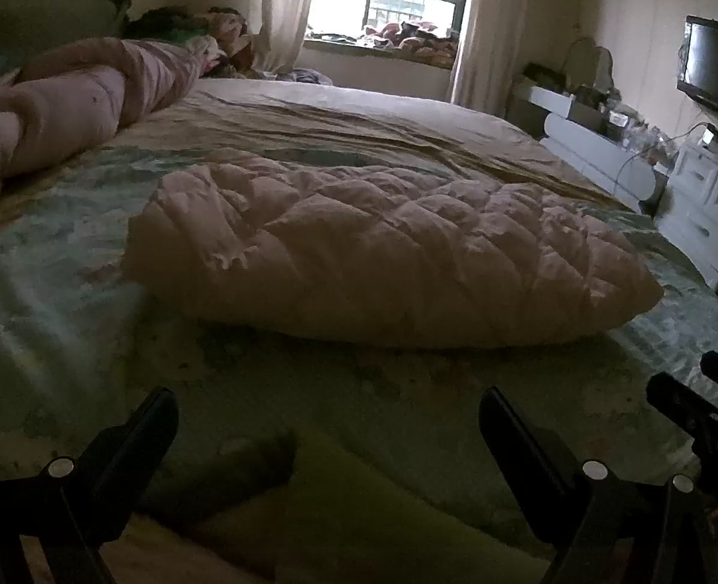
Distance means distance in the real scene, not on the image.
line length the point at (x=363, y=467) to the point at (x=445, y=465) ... 0.07 m.
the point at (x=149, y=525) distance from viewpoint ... 0.16 m.
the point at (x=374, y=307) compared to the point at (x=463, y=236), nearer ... The point at (x=374, y=307).
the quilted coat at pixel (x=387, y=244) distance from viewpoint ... 0.29 m.
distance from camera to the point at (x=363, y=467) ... 0.20 m.
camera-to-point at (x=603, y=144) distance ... 1.60 m.
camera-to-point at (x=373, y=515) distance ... 0.18 m.
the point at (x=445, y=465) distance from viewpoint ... 0.24 m.
